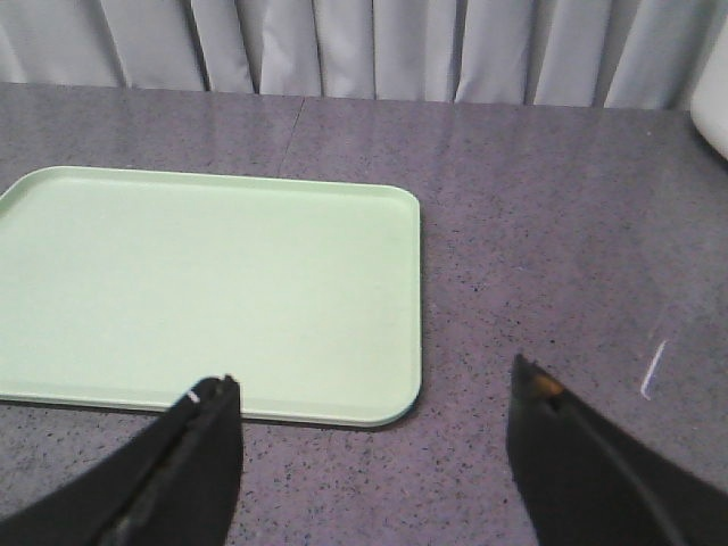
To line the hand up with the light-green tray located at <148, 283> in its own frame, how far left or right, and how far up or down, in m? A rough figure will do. It's 0.17 metres to the left and 0.10 metres down in the gripper's frame.
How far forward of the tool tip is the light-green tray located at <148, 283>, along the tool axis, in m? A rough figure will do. Looks like 0.30 metres.
